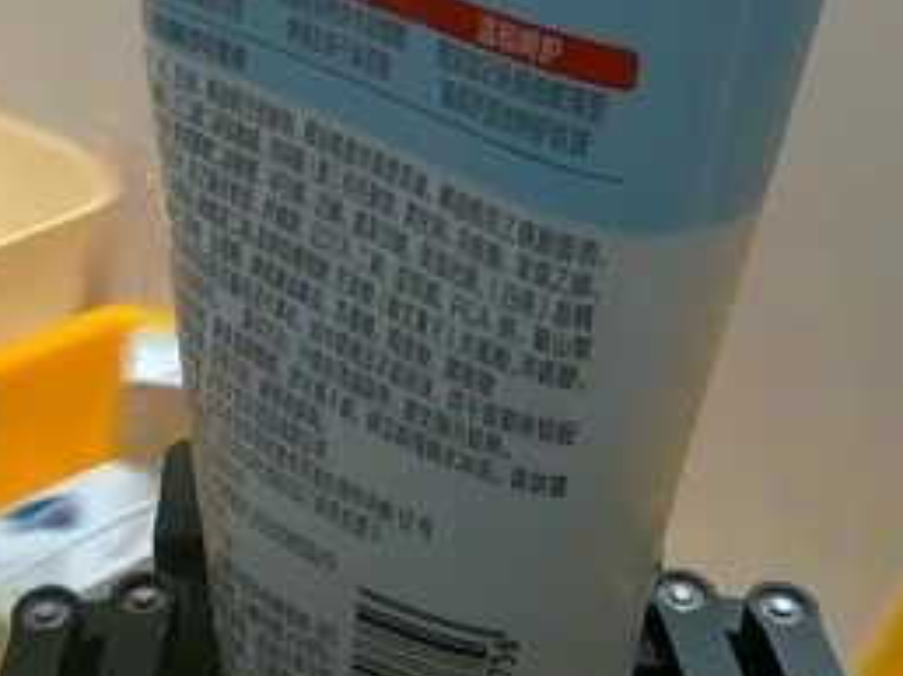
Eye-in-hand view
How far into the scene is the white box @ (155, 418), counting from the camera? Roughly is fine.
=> About 37 centimetres from the camera.
